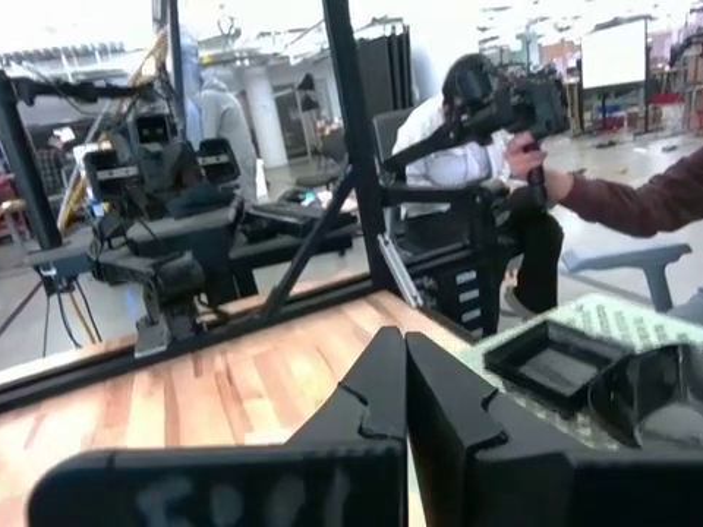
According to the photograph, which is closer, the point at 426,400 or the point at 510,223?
the point at 426,400

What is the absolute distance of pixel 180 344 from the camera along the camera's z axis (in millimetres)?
696

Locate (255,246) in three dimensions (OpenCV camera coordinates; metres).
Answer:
(-0.225, -0.039, 1.128)

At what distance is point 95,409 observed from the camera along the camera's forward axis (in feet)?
1.931

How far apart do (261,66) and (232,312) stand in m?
3.031

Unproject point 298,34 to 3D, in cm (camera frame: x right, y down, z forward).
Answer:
(-37.4, -161.9, 336.5)

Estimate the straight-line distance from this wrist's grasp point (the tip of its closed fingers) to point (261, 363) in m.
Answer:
0.529

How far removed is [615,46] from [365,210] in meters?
3.448

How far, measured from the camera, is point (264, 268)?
111.0 centimetres

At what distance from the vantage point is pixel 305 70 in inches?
135.73

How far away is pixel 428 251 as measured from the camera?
100.2 centimetres

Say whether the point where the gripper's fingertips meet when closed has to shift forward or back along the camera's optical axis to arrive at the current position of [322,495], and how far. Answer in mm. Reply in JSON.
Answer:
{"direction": "back", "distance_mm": 73}

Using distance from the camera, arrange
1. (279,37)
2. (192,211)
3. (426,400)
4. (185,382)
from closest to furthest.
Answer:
(426,400) < (185,382) < (192,211) < (279,37)

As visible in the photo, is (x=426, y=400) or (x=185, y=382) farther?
(x=185, y=382)

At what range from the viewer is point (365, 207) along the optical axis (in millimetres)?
807

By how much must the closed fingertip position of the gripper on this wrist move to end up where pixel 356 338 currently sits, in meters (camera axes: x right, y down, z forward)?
(-0.006, 0.079, 0.516)

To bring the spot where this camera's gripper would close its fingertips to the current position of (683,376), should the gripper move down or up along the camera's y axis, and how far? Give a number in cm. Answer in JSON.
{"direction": "down", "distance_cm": 3.9}

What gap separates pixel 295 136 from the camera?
3538 mm

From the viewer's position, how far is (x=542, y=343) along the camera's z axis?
1.008ft

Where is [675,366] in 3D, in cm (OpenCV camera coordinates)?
(17.1, 5.4, 24.1)

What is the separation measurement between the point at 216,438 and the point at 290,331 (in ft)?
0.698

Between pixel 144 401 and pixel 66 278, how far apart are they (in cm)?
61.5

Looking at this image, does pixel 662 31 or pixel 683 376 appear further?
pixel 662 31

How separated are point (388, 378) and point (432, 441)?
13 millimetres

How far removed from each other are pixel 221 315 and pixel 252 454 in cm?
76.3

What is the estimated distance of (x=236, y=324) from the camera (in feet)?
2.371

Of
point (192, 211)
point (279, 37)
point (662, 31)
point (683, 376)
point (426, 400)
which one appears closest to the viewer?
point (426, 400)
